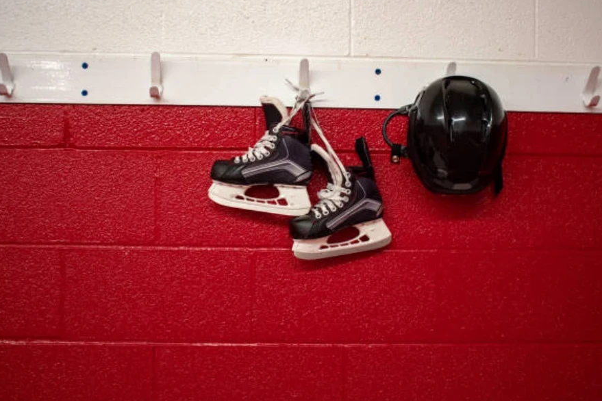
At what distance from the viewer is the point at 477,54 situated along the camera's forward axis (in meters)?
1.26

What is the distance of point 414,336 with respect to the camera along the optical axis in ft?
4.05

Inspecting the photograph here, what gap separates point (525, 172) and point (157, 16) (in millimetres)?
1165

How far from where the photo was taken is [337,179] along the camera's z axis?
1186mm

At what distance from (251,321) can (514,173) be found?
0.88 meters

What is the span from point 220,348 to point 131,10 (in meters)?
1.01

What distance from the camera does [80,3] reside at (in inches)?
48.3

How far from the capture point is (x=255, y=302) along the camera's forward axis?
4.01ft

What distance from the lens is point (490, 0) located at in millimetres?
1258

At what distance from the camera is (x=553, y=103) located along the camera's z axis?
48.8 inches

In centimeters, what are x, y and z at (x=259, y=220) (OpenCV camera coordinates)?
(-12, 6, 122)

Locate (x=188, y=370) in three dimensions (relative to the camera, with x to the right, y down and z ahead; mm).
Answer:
(-320, 485, 1214)

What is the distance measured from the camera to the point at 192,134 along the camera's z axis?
1.22 m

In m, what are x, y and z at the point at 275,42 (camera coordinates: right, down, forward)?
(-0.07, -0.46, 1.24)

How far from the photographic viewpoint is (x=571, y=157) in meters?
1.26

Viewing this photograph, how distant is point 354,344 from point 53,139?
3.43ft

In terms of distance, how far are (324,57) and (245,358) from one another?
2.95 ft

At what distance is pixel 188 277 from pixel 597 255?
1197 mm
